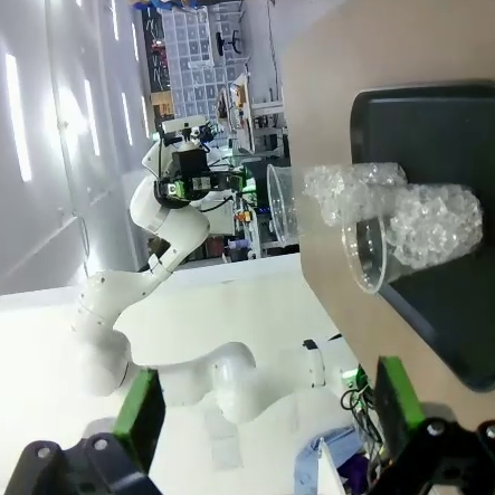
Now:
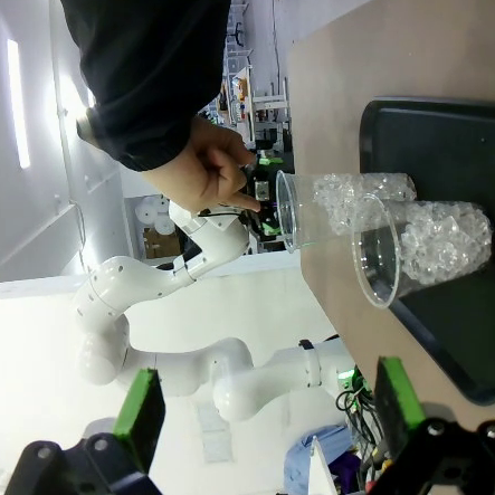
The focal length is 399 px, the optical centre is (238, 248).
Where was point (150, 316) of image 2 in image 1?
[154, 324]
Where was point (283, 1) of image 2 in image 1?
[278, 7]
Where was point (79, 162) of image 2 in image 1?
[81, 174]
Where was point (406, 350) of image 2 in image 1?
[404, 342]
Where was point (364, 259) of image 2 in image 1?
[355, 246]
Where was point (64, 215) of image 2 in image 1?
[67, 227]
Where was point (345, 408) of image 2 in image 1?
[351, 407]
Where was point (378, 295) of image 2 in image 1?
[368, 281]
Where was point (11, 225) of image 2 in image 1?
[14, 237]
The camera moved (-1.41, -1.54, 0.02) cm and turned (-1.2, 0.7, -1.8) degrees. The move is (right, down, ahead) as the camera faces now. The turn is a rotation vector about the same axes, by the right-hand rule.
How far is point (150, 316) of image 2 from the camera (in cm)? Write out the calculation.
Same point in image 1: (154, 324)
Lens distortion: small
With the camera's turn undone = (154, 324) rotated by (1.2, -0.7, 1.8) degrees = (147, 313)
Shift in x = 147 − 150 = -3 px, too small to triangulate
Depth by eye ≈ 193.9 cm
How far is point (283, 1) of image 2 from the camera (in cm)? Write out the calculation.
Same point in image 1: (278, 7)
Lens distortion: too large to triangulate
Depth by eye ≈ 372.8 cm
